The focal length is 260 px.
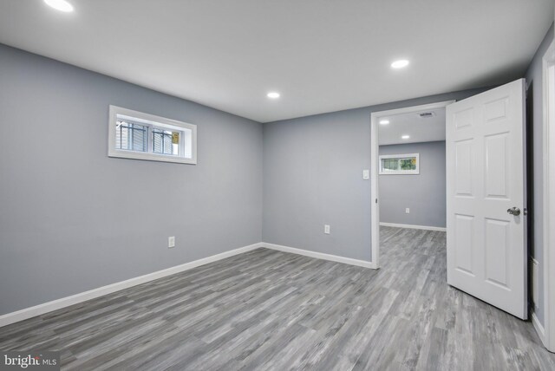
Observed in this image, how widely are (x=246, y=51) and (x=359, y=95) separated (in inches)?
66.8

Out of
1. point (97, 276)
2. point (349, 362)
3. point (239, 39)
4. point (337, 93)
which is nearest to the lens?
point (349, 362)

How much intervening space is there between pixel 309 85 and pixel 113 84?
2148 mm

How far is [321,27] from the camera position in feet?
6.10

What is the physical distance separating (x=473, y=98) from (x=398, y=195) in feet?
15.6

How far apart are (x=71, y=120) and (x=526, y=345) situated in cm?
426

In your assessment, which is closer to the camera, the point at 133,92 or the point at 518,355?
the point at 518,355

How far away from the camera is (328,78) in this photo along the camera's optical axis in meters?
2.76

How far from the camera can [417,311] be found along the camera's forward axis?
2395 mm

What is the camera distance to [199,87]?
9.91ft

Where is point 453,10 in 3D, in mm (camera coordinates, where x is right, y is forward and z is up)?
(1156, 1673, 1145)

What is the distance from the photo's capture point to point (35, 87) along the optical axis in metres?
2.27

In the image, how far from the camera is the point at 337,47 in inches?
83.8

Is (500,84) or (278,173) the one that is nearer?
(500,84)

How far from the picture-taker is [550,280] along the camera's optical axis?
1808 millimetres

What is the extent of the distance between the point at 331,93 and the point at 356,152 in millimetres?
1035

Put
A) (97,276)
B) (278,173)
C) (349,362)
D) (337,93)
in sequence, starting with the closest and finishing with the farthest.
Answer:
(349,362) → (97,276) → (337,93) → (278,173)

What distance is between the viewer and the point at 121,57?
2312mm

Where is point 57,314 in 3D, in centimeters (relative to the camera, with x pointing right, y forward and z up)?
(-196, 228, -115)

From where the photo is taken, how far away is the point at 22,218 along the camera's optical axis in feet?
7.18

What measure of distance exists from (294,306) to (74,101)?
292 centimetres

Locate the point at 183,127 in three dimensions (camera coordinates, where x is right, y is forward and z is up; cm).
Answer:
(-128, 346, 78)
